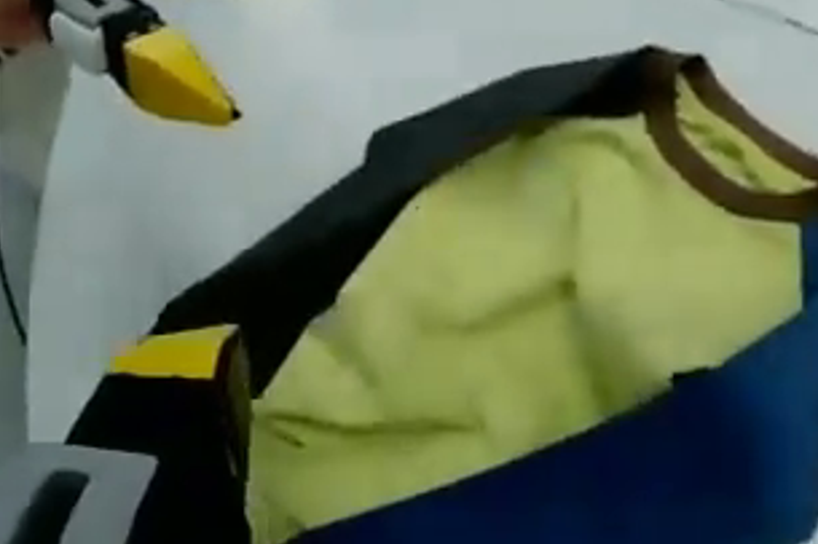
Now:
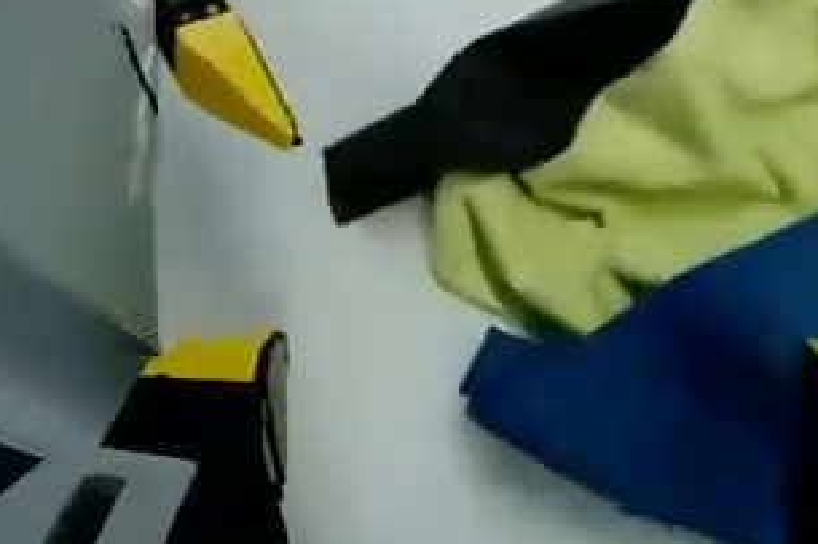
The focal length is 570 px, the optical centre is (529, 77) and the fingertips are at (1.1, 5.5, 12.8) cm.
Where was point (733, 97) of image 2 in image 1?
[429, 327]
